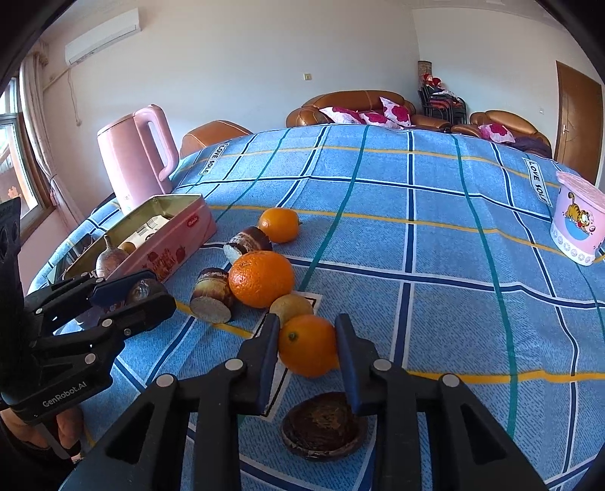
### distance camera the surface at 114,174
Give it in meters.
I'd say 0.342 meters.

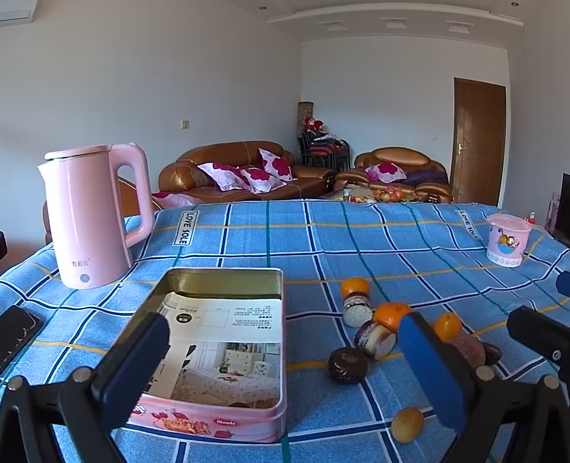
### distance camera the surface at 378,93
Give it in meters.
I'd say 3.809 meters.

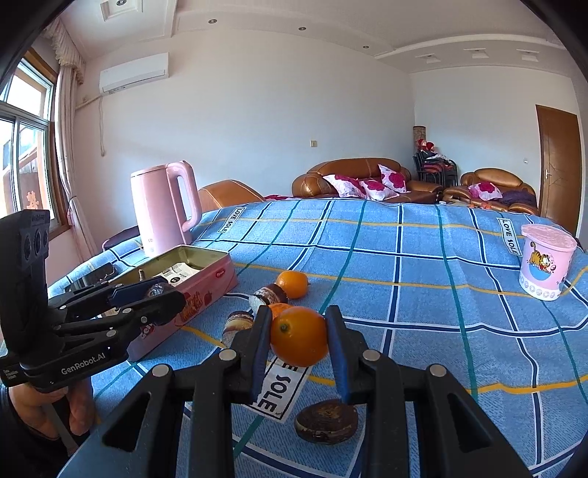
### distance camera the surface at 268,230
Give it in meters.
I'd say 0.469 meters.

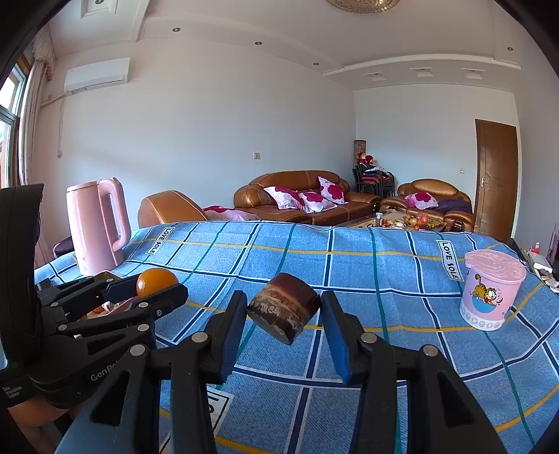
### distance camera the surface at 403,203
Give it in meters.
I'd say 2.842 meters.

